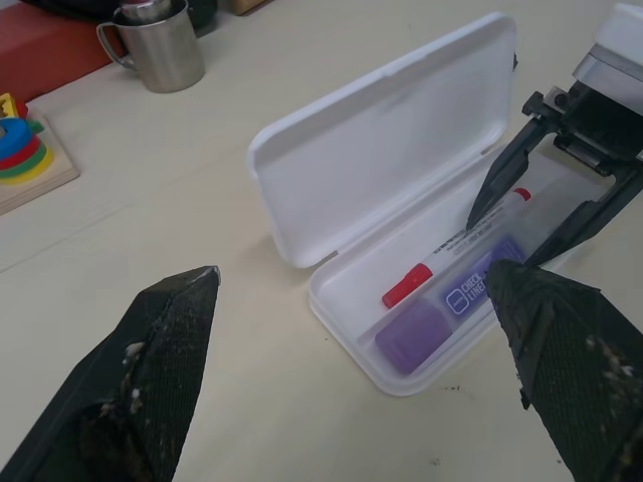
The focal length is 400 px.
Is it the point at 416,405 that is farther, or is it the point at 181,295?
the point at 416,405

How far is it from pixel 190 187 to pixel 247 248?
93 mm

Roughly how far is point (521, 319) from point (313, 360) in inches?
6.37

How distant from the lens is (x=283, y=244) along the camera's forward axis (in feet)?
0.767

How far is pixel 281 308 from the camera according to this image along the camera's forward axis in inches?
9.98

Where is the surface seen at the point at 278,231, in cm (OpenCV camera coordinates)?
(-2.4, -0.7, 22.6)

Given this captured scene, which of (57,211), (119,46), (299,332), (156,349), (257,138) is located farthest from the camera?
(119,46)

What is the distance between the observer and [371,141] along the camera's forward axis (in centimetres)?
23.5

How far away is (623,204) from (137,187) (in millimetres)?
349

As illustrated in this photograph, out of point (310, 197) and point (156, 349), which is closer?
point (156, 349)

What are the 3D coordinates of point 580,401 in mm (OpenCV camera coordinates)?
(44, 27, 67)

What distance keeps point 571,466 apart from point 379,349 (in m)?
0.161

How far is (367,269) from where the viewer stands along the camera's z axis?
0.863 feet

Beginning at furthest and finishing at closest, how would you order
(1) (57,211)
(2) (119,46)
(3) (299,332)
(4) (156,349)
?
(2) (119,46) > (1) (57,211) > (3) (299,332) > (4) (156,349)

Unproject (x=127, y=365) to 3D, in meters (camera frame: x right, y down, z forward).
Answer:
(-0.029, 0.018, 0.060)

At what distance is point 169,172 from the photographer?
1.158 ft

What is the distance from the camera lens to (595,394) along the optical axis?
2.51 inches

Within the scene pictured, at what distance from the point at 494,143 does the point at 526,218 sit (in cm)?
7.8

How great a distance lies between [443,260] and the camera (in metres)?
0.257

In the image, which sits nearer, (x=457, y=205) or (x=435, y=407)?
(x=435, y=407)

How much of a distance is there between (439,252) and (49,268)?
0.932 feet

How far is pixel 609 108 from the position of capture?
207 millimetres

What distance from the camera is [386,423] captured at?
20.6 cm
